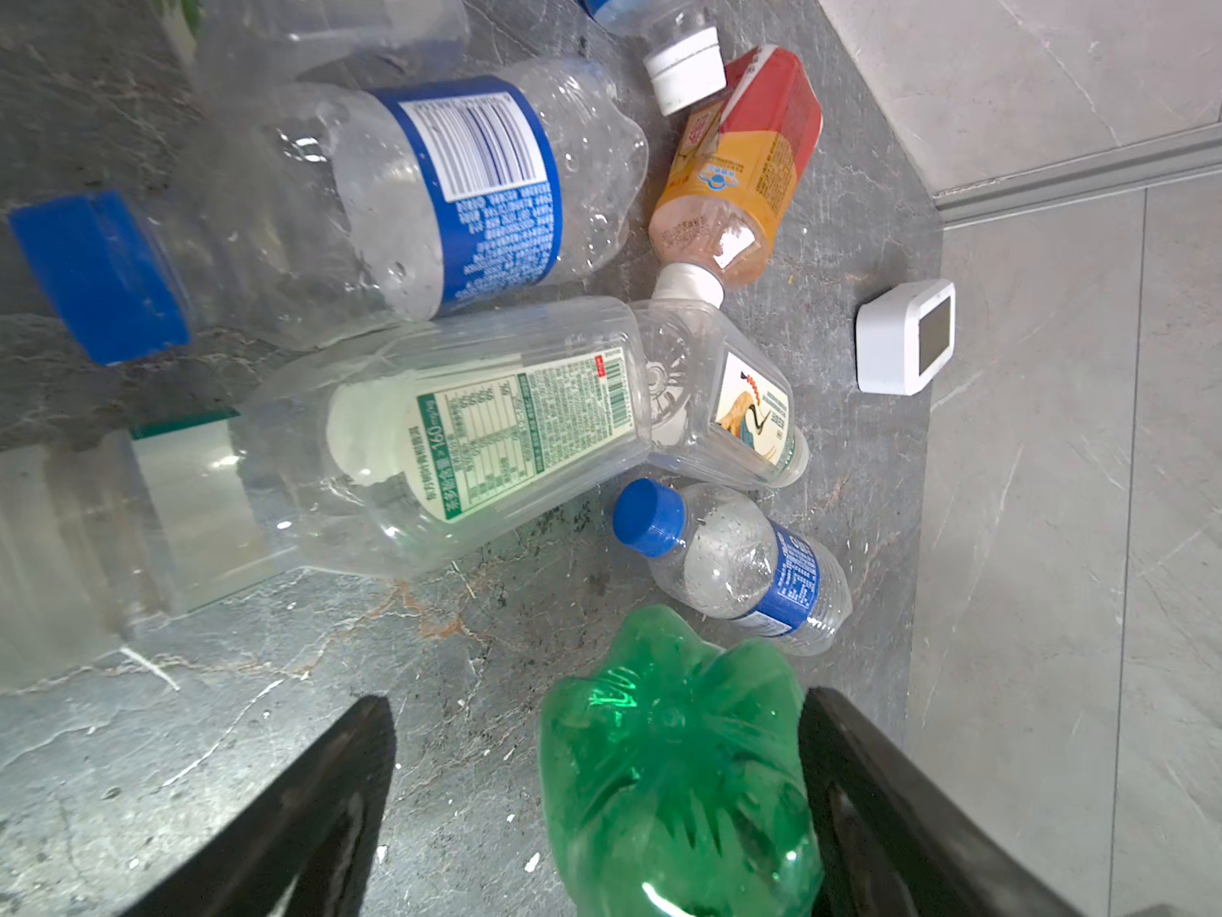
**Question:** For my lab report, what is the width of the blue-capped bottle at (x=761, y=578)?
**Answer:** 5.3 centimetres

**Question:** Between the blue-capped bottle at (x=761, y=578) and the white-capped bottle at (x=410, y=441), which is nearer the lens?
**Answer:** the white-capped bottle

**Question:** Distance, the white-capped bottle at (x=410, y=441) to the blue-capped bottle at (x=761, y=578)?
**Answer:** 18.1 centimetres

